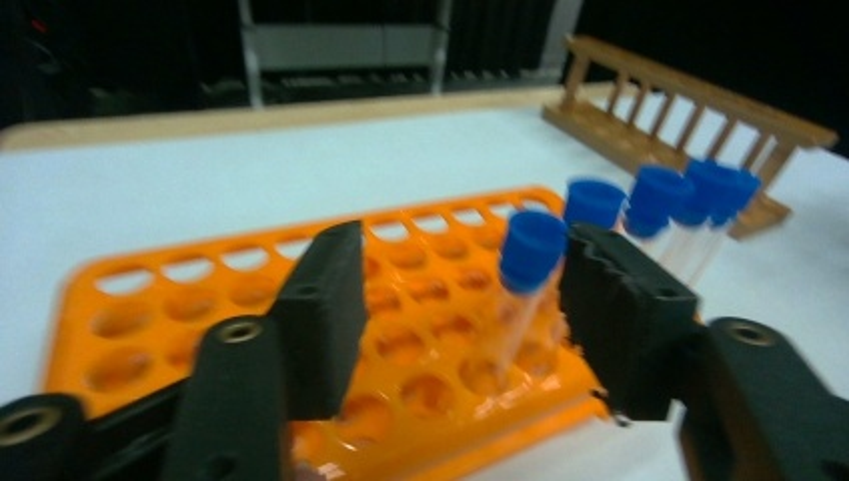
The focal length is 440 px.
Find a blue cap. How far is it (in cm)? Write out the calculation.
Location: (535, 241)
Edges: (502, 245), (556, 259)
Apparent size = sqrt((556 - 502)^2 + (259 - 245)^2) = 56 px
Physical size ≈ 1.2 cm
Depth = focal length * physical size / apparent size = 440 * 1.2 / 56 = 9.4 cm
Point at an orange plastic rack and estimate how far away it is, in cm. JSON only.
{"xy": [417, 427], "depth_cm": 13.8}
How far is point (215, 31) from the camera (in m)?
1.871
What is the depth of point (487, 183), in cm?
36.2
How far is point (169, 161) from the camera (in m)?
0.332
